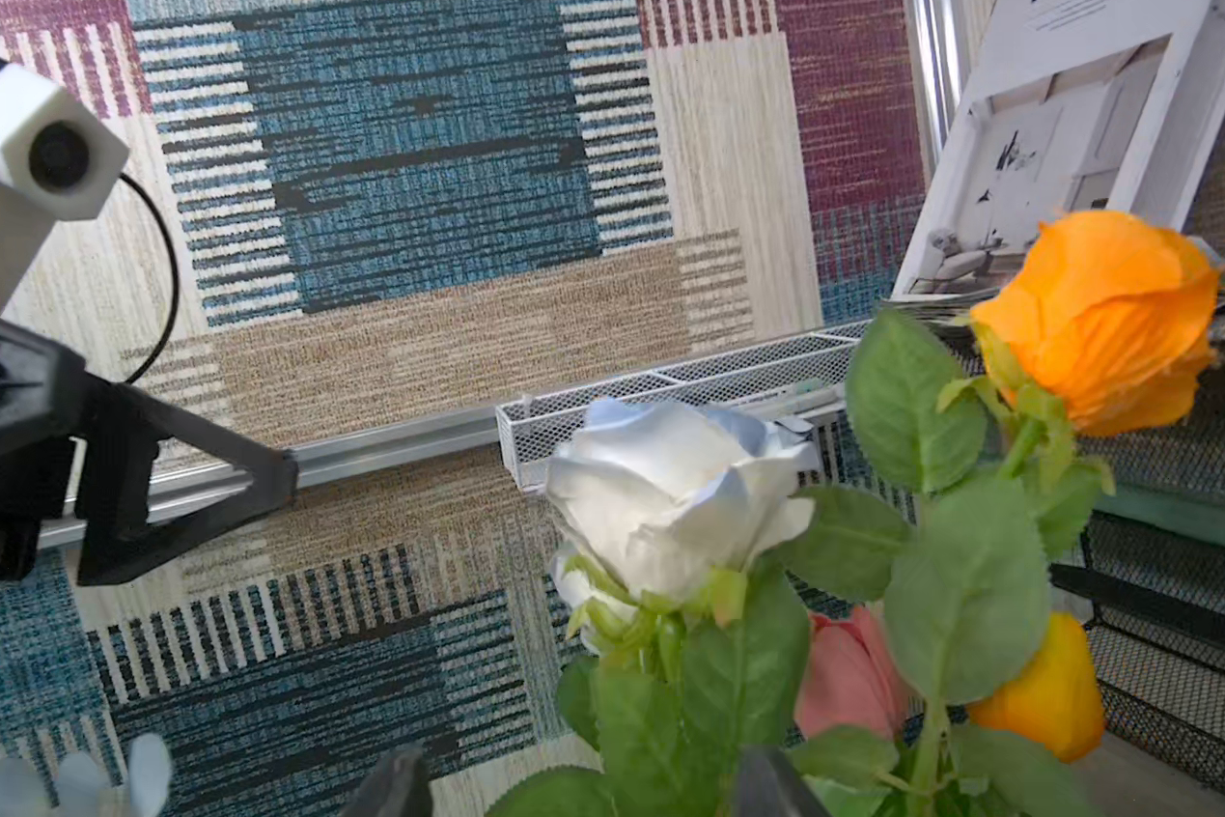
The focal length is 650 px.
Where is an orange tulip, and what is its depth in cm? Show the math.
Location: (1040, 698)
Edge pixels: (1023, 669), (1100, 739)
Size in pixels = √((1100 - 1023)² + (739 - 669)²) = 104 px
Actual size ≈ 3.0 cm
Distance from the camera = focal length × actual size / size in pixels = 650 × 3.0 / 104 = 18.8 cm
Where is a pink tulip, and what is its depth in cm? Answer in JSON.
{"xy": [850, 681], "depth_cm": 20.7}
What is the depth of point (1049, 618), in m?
0.19
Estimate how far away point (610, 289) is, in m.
0.58
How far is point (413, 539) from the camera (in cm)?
56.4
